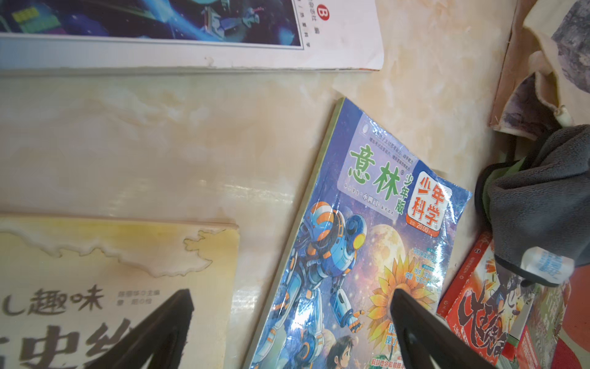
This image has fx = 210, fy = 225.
How far forward of the tool tip is the book at (x=371, y=239), along the tool axis (millimeters)? A rough figure will do. Leave out the unit.
80
Which way should the end effector shift to line up with the book at (x=371, y=239), left or right?
right
